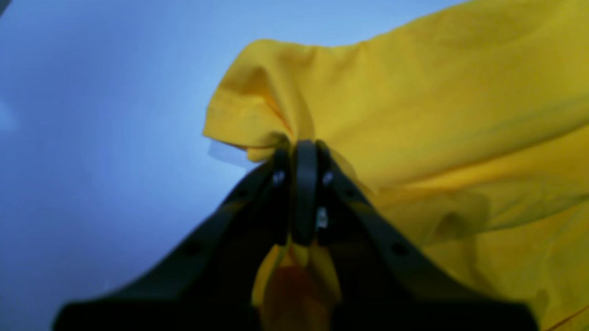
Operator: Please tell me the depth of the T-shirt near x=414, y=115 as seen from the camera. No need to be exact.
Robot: roughly 13 cm
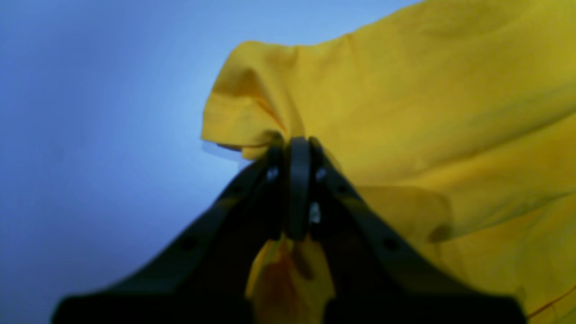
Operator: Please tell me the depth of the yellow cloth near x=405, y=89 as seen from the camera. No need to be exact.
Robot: roughly 13 cm
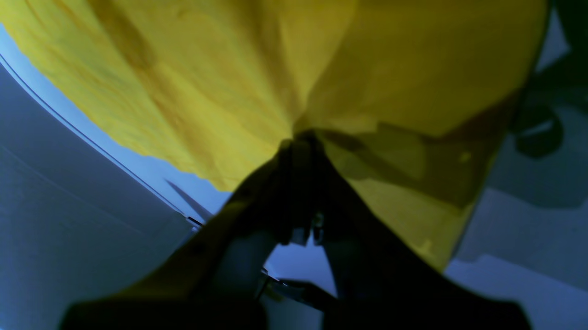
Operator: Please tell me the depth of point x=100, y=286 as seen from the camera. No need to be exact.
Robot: roughly 67 cm
